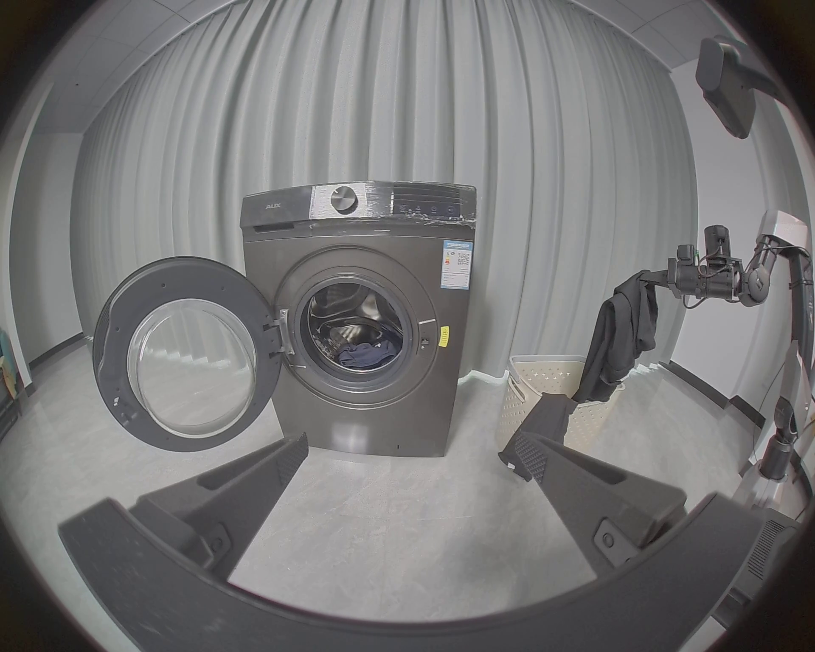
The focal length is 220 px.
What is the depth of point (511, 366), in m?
0.678
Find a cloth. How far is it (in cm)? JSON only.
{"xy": [355, 356], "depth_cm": 75.4}
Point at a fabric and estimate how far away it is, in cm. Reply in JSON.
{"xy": [547, 420], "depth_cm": 50.2}
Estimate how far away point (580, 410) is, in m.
0.535
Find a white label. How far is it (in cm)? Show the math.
Position in the image: (456, 259)
Edges: (454, 288), (458, 241)
Size in pixels = √((458 - 454)² + (288 - 241)²) = 47 px
True size ≈ 10.9 cm
Depth = focal length · true size / size in pixels = 220 · 10.9 / 47 = 51.0 cm
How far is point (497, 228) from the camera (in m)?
1.008
